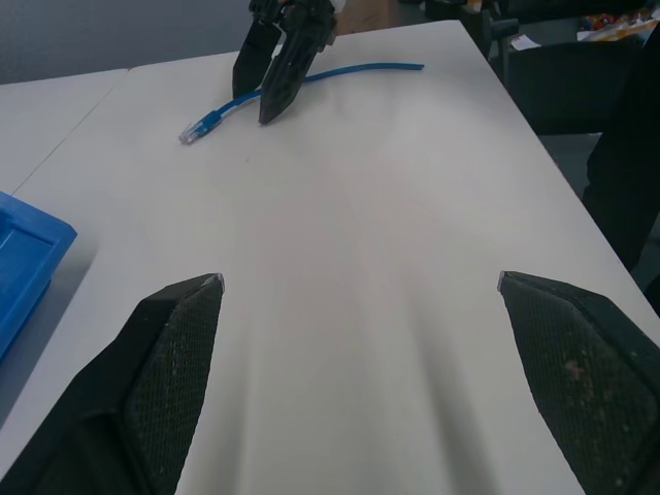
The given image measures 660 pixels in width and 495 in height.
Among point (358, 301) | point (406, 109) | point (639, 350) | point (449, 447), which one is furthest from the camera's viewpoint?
point (406, 109)

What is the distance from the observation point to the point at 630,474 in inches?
2.36

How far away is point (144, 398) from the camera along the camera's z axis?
2.38 inches

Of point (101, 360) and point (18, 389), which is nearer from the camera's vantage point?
point (101, 360)

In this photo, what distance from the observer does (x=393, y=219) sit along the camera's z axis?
247 mm

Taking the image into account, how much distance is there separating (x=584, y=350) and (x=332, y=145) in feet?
0.895

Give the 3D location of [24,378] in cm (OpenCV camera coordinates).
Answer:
(-16.0, 6.8, 20.8)

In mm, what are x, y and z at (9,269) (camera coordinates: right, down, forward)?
(-168, 11, 209)

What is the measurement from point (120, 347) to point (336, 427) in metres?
0.118

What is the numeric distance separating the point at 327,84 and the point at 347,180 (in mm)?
165

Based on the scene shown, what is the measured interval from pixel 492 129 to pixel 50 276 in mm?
306

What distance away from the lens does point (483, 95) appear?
0.338 metres

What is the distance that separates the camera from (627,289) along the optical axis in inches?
7.20

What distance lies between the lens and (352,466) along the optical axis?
0.150 metres

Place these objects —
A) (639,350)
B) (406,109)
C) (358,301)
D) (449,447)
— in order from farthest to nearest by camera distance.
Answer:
(406,109)
(358,301)
(449,447)
(639,350)

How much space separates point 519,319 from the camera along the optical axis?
0.094m

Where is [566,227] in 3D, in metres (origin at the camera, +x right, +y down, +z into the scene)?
(0.127, -0.012, 0.218)

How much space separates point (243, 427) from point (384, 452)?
0.193 ft

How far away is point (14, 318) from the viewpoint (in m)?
0.198

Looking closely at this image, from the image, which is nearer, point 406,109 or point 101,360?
point 101,360

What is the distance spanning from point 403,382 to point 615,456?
0.369 ft

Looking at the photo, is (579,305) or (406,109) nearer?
(579,305)

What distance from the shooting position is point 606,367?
6.4cm
